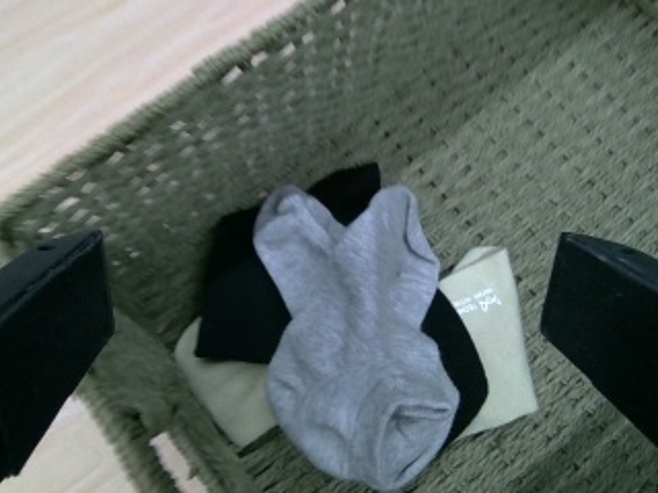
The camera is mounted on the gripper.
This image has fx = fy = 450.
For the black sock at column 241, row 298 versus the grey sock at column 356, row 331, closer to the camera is the grey sock.
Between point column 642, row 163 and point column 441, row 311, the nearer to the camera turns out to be point column 441, row 311.
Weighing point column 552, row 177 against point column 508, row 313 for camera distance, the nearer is point column 508, row 313.
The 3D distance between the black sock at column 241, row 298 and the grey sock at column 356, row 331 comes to 7 cm.
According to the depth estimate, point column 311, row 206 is 23 cm from the camera.
